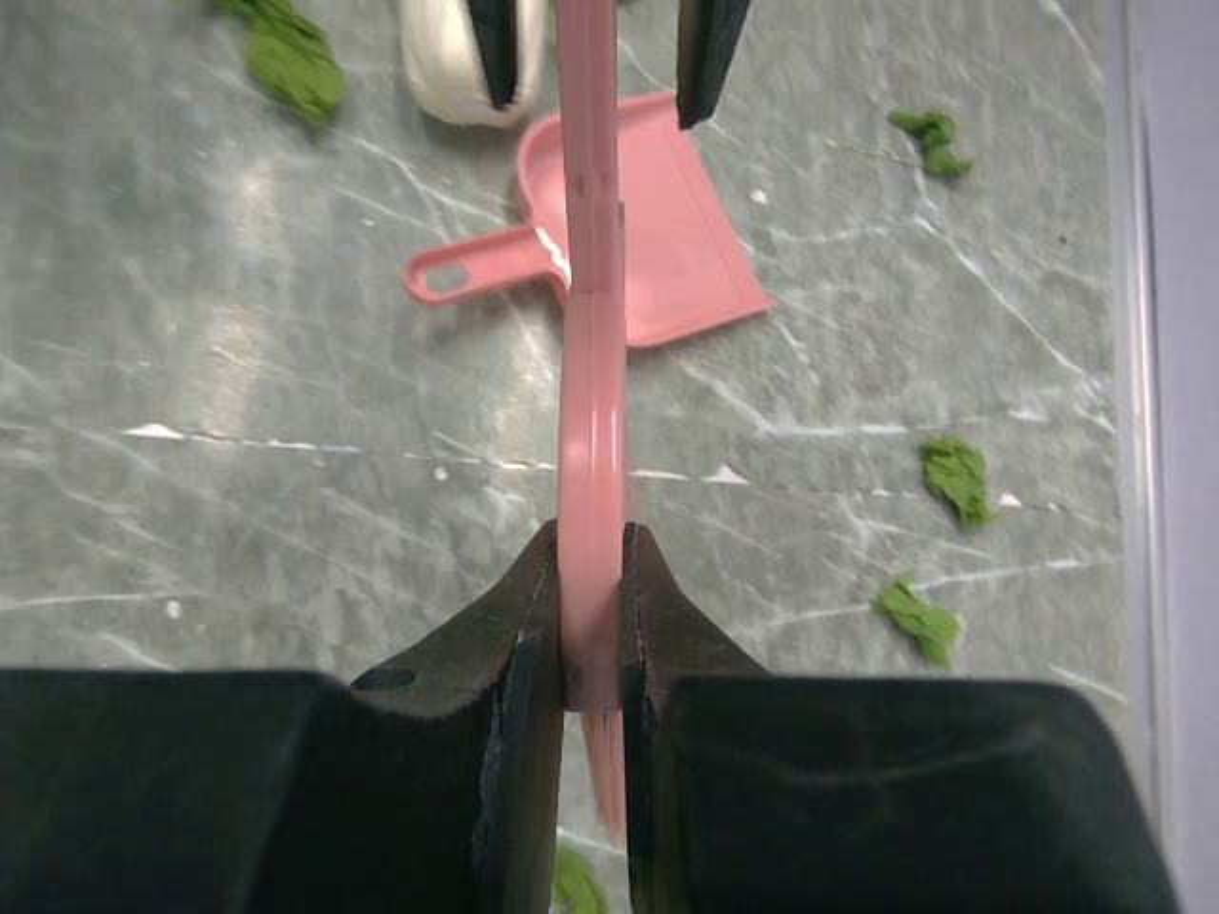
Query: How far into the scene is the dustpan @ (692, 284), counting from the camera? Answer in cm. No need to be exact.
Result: Approximately 45 cm
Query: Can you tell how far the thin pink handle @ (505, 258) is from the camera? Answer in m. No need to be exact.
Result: Approximately 0.39 m
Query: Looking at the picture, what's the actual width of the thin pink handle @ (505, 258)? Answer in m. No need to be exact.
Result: Approximately 0.03 m
